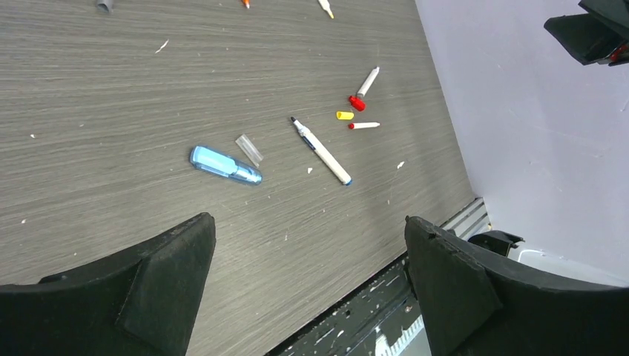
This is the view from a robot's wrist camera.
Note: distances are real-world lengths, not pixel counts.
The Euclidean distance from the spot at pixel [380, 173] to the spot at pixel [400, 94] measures 20.3 cm.
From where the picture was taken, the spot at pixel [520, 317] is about 6.5 cm away.
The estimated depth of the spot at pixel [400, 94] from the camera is 67.1 cm.
